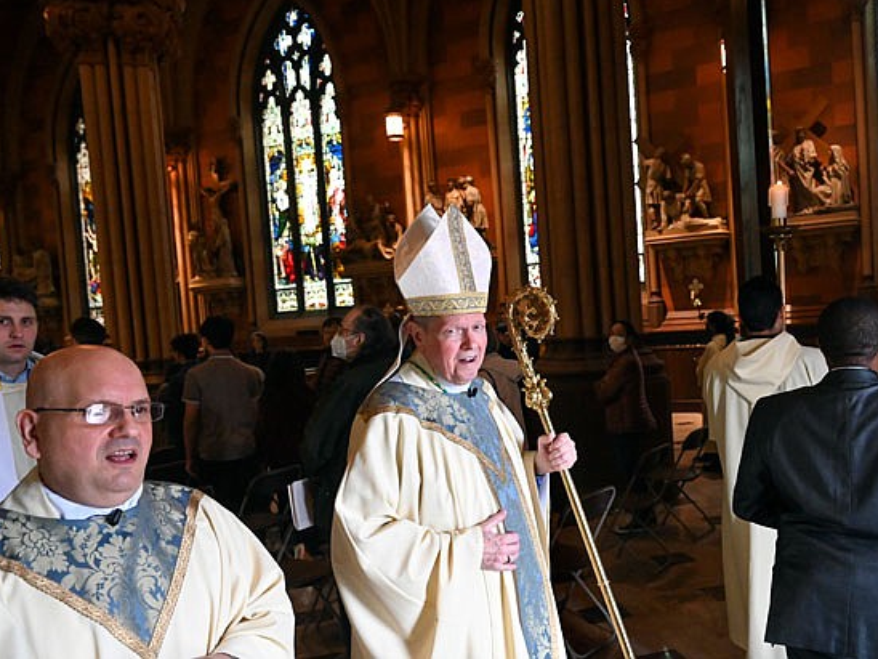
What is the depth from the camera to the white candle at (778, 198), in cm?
675.4
